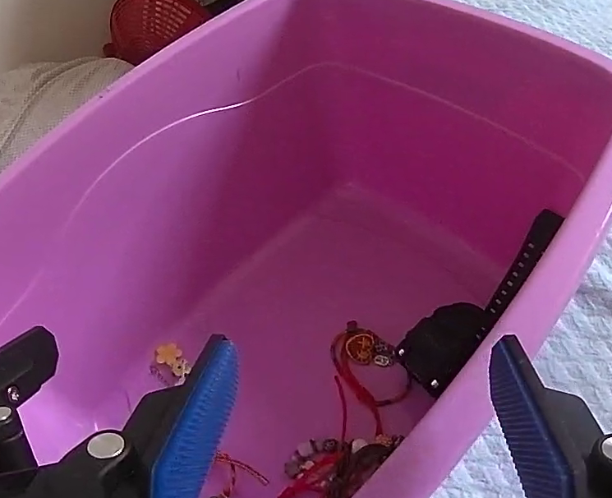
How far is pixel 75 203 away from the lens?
0.279 m

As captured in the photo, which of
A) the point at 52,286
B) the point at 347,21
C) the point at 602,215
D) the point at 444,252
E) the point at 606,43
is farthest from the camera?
the point at 606,43

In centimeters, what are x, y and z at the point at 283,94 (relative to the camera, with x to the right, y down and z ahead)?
(-1.7, -10.9, 35.0)

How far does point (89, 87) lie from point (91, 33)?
14.41 inches

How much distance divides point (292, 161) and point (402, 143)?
87 mm

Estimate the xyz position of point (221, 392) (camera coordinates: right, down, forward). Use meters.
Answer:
(-0.020, 0.033, 0.113)

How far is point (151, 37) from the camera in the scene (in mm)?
949

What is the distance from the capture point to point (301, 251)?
0.403m

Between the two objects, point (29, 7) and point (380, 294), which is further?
point (29, 7)

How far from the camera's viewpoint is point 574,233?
0.507 ft

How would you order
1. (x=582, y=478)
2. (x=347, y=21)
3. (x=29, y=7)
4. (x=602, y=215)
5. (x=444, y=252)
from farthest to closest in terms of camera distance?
(x=29, y=7) > (x=444, y=252) > (x=347, y=21) > (x=602, y=215) > (x=582, y=478)

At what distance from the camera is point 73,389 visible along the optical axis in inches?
12.91

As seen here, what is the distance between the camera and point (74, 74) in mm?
852

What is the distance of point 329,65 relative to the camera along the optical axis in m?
0.345

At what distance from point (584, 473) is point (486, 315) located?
0.724 feet

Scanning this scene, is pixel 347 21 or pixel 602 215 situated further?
pixel 347 21

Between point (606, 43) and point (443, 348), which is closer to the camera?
point (443, 348)

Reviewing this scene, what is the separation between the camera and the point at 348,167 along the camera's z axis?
416 millimetres

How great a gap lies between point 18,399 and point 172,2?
0.949m

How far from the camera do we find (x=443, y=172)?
34.2 cm

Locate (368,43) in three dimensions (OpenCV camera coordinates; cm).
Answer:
(3.9, -13.6, 31.5)

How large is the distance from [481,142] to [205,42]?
184 mm

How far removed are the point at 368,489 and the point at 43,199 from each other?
23.5 cm
